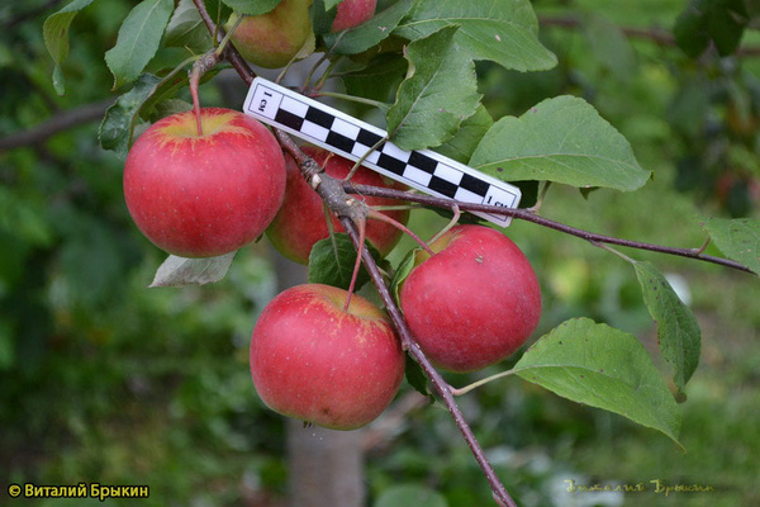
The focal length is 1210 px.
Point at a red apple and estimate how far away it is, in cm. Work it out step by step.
Pixel: (204, 181)
Endpoints: (127, 203), (284, 161)
Size in the image = √((284 − 127)² + (203 − 161)²) = 163 px
Real size ≈ 5.7 cm
Depth = focal length × real size ÷ size in the image = 1210 × 5.7 ÷ 163 = 42.3 cm
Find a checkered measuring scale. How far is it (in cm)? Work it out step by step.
Pixel: (383, 156)
Endpoints: (248, 93), (514, 207)
Size in the image = √((514 − 248)² + (207 − 93)²) = 289 px
Real size ≈ 10.9 cm
Depth = focal length × real size ÷ size in the image = 1210 × 10.9 ÷ 289 = 45.6 cm
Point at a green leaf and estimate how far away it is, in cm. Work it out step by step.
Pixel: (560, 148)
Endpoints: (483, 140), (649, 171)
Size in the image = √((649 − 483)² + (171 − 140)²) = 169 px
Real size ≈ 6.4 cm
Depth = focal length × real size ÷ size in the image = 1210 × 6.4 ÷ 169 = 45.8 cm
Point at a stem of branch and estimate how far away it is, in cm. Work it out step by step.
Pixel: (541, 221)
Endpoints: (347, 183), (750, 270)
Size in the image = √((750 − 347)² + (270 − 183)²) = 412 px
Real size ≈ 14.9 cm
Depth = focal length × real size ÷ size in the image = 1210 × 14.9 ÷ 412 = 43.8 cm
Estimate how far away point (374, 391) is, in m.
0.436
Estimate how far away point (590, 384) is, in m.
0.430
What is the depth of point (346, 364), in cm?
42.9
